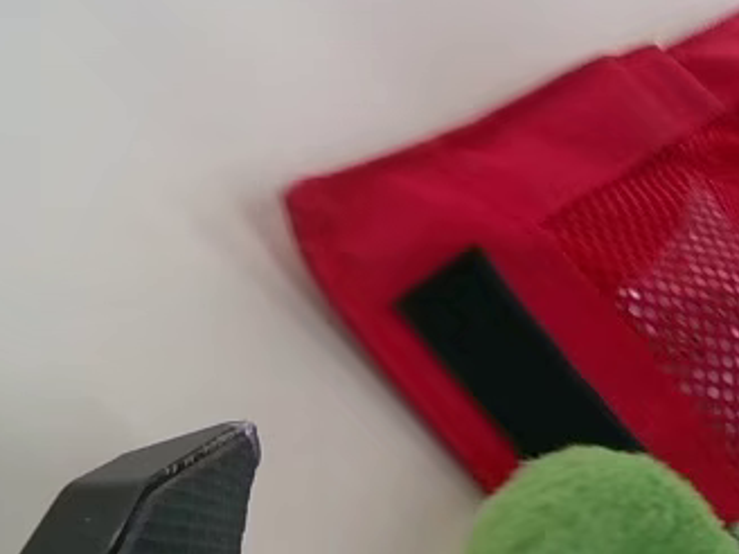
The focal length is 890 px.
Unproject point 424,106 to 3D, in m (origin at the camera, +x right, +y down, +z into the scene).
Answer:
(0.014, -0.041, 0.223)

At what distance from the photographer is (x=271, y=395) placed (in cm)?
14.9

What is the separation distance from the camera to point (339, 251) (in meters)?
0.172

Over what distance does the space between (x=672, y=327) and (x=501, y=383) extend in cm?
6.0

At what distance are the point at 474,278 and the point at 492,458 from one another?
0.041 metres

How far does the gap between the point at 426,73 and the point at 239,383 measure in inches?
4.58

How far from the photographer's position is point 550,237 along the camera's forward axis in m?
0.204

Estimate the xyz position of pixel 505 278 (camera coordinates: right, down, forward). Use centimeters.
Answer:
(2.9, 0.0, 18.7)

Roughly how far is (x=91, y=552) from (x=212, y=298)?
0.089m

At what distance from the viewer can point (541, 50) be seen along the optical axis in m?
0.273

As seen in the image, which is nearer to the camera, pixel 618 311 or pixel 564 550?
pixel 564 550

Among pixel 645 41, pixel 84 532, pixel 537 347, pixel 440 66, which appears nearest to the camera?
pixel 84 532

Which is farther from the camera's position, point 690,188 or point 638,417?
point 690,188

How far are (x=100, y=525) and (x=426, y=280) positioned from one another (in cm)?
11.3

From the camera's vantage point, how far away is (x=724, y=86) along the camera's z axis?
299 mm

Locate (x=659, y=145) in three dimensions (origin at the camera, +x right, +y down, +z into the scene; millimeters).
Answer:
(84, -38, 254)

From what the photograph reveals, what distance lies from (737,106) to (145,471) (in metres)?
0.267

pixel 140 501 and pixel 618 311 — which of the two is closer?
pixel 140 501

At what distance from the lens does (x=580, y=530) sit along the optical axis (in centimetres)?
13.2

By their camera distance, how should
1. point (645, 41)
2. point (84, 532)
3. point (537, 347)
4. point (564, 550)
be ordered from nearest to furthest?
point (84, 532) < point (564, 550) < point (537, 347) < point (645, 41)

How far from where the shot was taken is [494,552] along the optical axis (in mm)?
132

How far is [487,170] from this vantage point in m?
0.209

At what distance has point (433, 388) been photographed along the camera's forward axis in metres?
0.163
